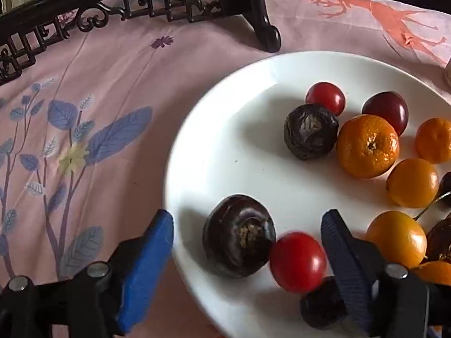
Q1. If the dark carved screen stand at 24,28 is the reference, is the red fruit at 297,255 farther from the camera or closer? Format: JSON
A1. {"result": "closer"}

Q2. Would a person carrying the white plate at 228,147 over to the dark carved screen stand at 24,28 have to move it toward the right or the left side of the photo? Format: JSON
A2. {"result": "left"}

Q3. To bring the red fruit at 297,255 to the white plate at 228,147, should the robot move it toward the left or the right side of the image? Format: JSON
A3. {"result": "left"}

Q4. Pretend the robot grabs the dark carved screen stand at 24,28 and brings it to the dark cherry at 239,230. Does the gripper carry it left or right in the frame? Format: JSON
A4. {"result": "right"}

